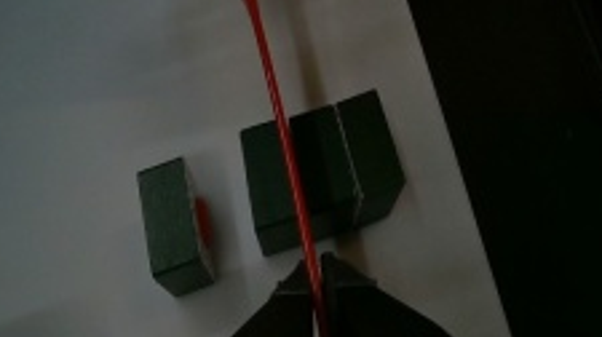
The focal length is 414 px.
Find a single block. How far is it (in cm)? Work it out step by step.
Position in the image: (177, 228)
Opposite edges: (146, 234), (199, 223)
Span in the image = sqrt((199 - 146)^2 + (234 - 223)^2) = 54 px
Actual span ≈ 2.2 cm
Distance from the camera = focal length * actual span / span in the image = 414 * 2.2 / 54 = 16.9 cm
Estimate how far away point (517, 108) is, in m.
0.225
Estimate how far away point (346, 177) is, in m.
0.173
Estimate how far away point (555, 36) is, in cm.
23.7
